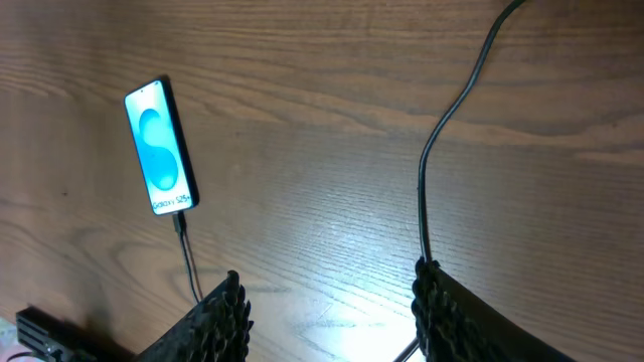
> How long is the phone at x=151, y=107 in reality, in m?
0.156 m
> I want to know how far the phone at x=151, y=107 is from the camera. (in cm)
39.1 cm
